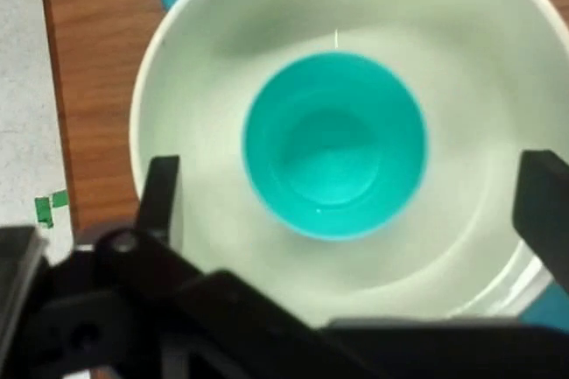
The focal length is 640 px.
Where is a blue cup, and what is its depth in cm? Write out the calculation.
Position in the image: (335, 145)
Endpoints: (272, 76), (397, 212)
Size in the image = √((397 − 272)² + (212 − 76)²) = 185 px
Actual size ≈ 6.1 cm
Distance from the camera = focal length × actual size ÷ size in the image = 640 × 6.1 ÷ 185 = 21.1 cm
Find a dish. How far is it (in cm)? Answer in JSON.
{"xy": [492, 50], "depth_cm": 20.0}
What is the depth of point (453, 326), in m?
0.098
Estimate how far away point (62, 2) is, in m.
0.256
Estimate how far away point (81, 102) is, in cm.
25.0
